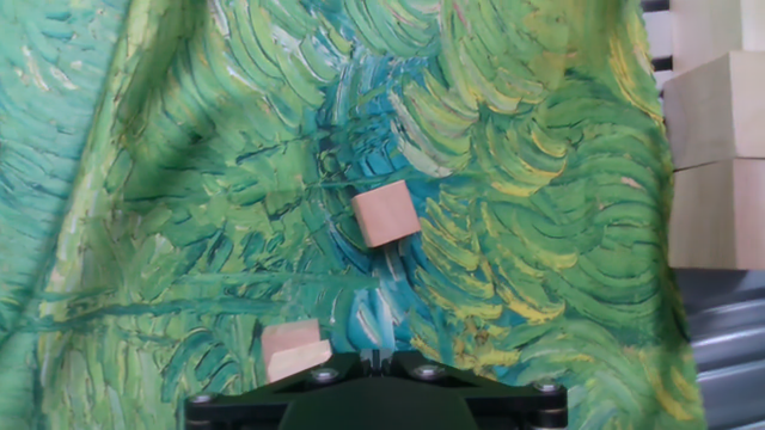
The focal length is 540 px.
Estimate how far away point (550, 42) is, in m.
0.35
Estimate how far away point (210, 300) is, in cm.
31.0
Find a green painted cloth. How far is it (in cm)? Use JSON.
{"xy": [206, 117], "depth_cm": 31.4}
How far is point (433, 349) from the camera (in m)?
0.32
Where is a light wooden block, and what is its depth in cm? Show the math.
Location: (718, 207)
Opposite edges: (717, 163), (717, 268)
Apparent span = 268 − 163 = 105 px
Real span ≈ 6.0 cm
Depth = focal length × real span / apparent span = 540 × 6.0 / 105 = 30.9 cm
